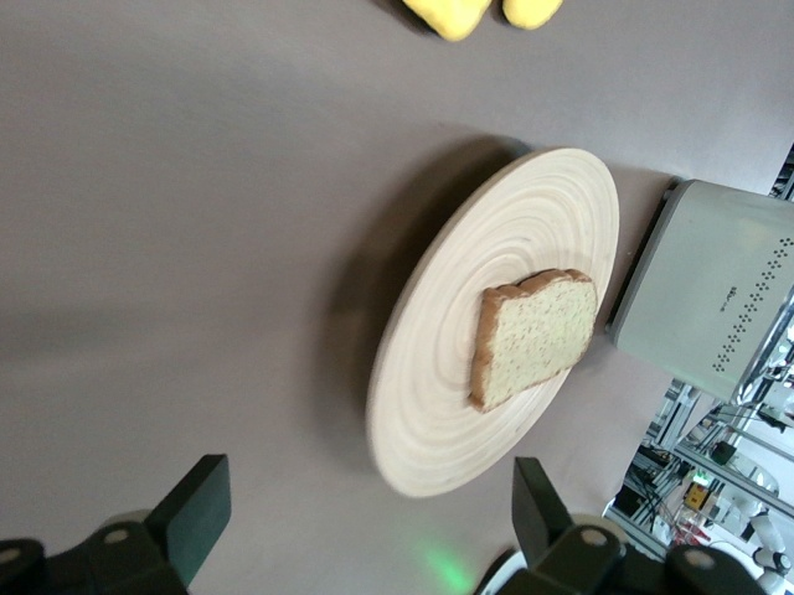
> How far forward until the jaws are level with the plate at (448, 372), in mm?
I'd say 205 millimetres.
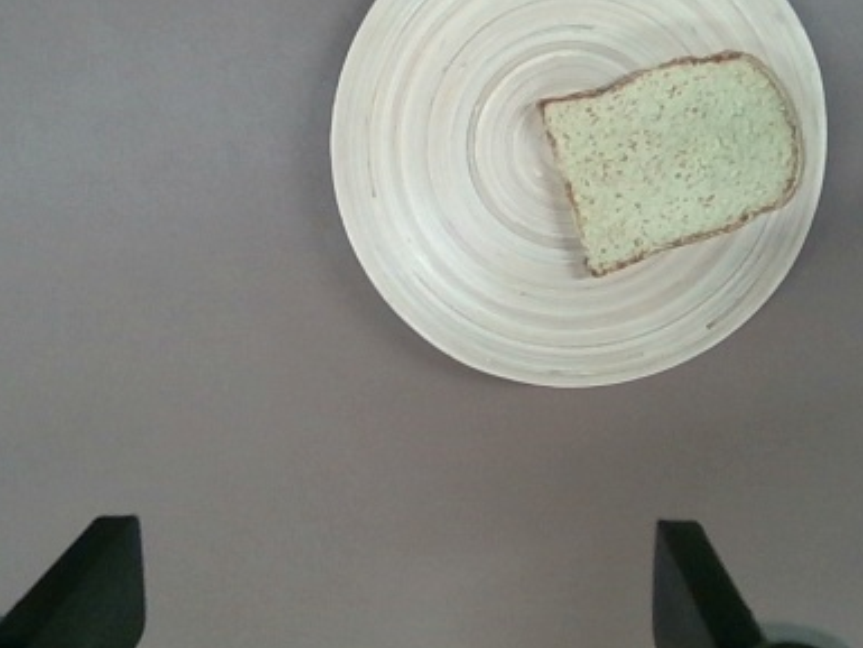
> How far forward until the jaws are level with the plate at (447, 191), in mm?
I'd say 404 millimetres.
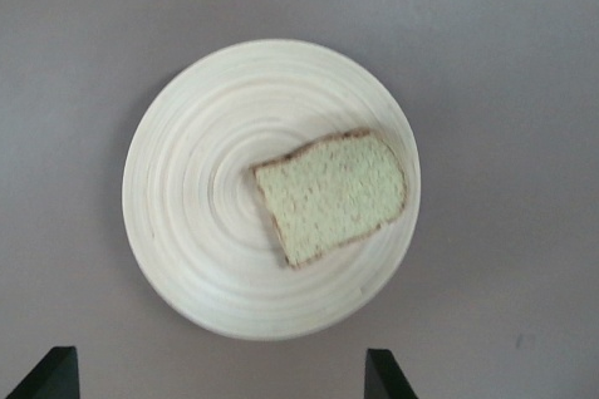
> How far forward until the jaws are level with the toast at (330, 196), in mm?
I'd say 339 millimetres.
